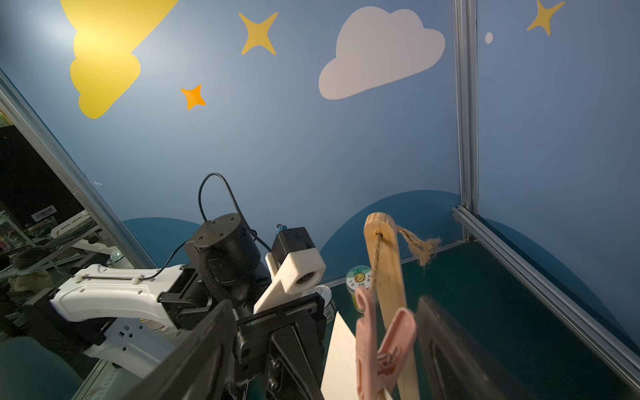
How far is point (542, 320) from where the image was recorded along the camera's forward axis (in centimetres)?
48.5

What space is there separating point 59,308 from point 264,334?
0.324 meters

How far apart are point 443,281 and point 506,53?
526 millimetres

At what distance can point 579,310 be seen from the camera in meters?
0.413

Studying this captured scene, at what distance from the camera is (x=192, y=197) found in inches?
25.13

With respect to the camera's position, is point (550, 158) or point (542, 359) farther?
point (542, 359)

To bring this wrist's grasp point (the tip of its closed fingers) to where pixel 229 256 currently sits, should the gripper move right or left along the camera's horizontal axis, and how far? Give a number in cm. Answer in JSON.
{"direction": "left", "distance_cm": 9.9}

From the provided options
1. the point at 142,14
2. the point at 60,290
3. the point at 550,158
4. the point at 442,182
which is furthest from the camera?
the point at 442,182

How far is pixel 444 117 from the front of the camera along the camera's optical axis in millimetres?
603

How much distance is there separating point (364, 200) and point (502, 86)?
15.65 inches

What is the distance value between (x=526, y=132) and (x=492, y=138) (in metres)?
0.090

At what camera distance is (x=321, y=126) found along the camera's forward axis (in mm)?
588

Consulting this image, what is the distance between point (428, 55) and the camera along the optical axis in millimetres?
544

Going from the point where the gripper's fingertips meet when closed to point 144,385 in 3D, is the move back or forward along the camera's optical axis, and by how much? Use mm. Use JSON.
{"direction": "back", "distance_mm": 38}

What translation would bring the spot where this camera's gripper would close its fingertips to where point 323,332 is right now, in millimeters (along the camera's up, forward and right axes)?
(-80, 121, 2)

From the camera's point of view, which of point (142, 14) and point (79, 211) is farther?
point (79, 211)

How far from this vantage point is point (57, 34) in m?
0.477

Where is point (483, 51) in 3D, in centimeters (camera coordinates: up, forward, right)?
(27.0, 48.1, 35.1)

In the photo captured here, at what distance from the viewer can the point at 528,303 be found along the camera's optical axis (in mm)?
520

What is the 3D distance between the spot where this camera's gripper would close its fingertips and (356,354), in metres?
0.059

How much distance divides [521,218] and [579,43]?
338 mm

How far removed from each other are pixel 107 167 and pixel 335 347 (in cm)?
73.3

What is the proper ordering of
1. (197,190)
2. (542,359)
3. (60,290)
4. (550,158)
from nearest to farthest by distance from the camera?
(60,290)
(550,158)
(542,359)
(197,190)

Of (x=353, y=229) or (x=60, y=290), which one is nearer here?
(x=60, y=290)

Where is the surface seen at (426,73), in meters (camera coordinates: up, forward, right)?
(0.261, 0.559, 0.263)

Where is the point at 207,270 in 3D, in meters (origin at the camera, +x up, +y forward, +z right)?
(-0.085, 0.246, -0.124)

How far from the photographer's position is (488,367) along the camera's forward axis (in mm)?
60
